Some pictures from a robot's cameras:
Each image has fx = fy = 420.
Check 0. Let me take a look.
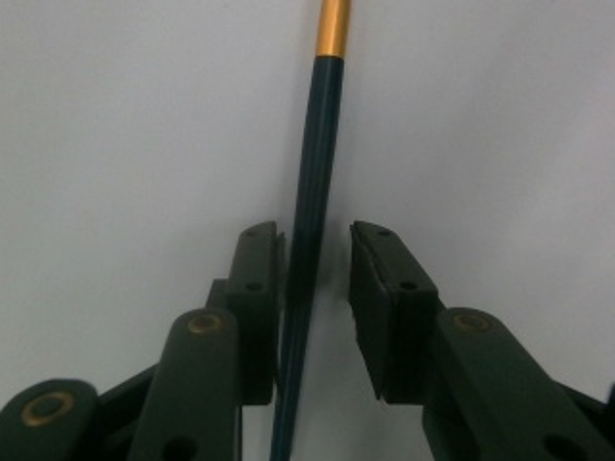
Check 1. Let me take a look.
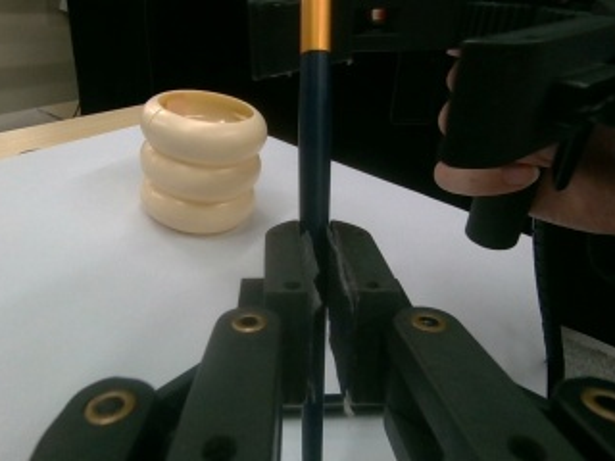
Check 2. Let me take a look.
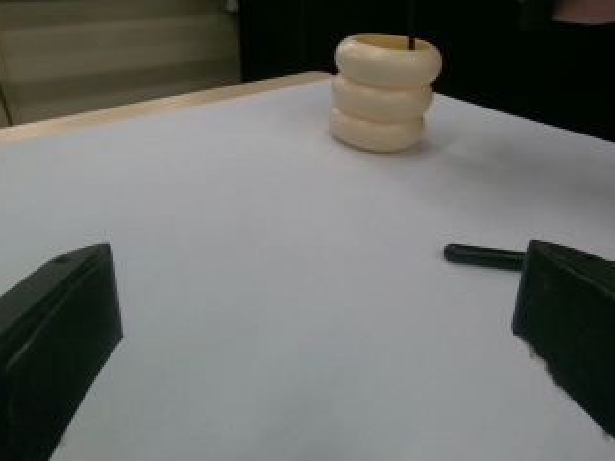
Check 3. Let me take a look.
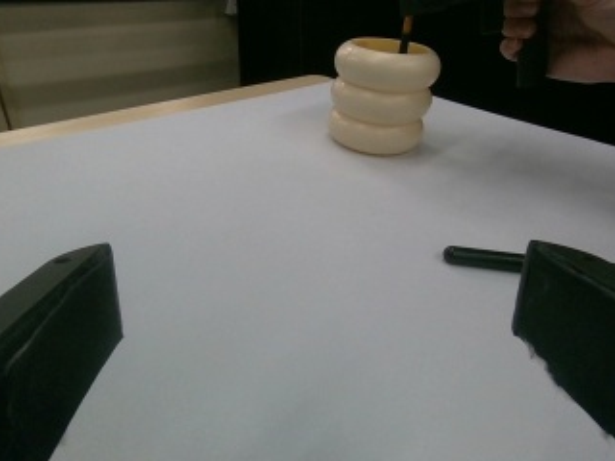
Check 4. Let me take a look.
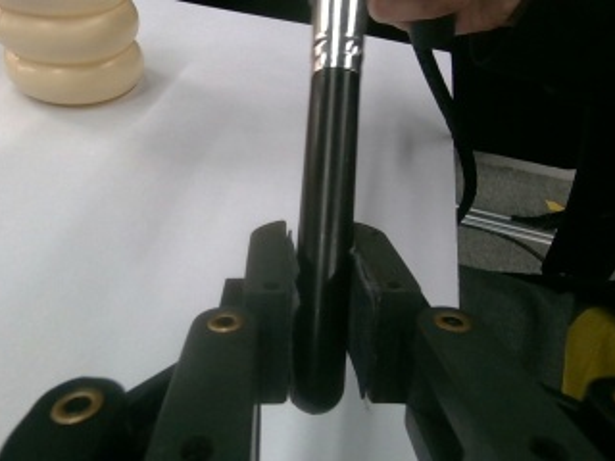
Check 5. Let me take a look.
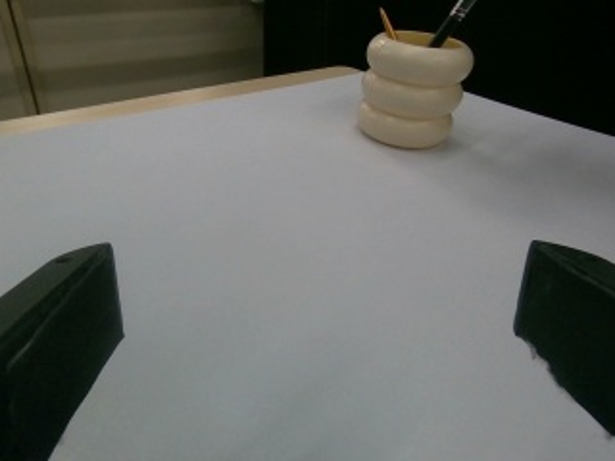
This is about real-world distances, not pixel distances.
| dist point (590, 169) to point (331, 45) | 127.3 centimetres |
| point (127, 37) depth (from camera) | 143.3 centimetres |
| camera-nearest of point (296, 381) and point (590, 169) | Point (296, 381) |
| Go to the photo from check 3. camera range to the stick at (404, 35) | 42.1 centimetres |
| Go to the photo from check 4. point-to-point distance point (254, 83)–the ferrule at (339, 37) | 29.7 centimetres |
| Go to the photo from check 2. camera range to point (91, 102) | 146.1 centimetres |
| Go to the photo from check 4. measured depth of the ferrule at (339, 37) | 9.7 centimetres |
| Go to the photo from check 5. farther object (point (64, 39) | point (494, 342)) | Point (64, 39) |
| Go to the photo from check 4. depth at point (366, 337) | 7.8 centimetres |
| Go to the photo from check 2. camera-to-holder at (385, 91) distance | 39.7 centimetres |
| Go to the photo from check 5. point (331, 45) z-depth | 154.1 centimetres |
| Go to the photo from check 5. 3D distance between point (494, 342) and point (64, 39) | 155.0 centimetres |
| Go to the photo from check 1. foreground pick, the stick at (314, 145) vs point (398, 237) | The stick at (314, 145) |
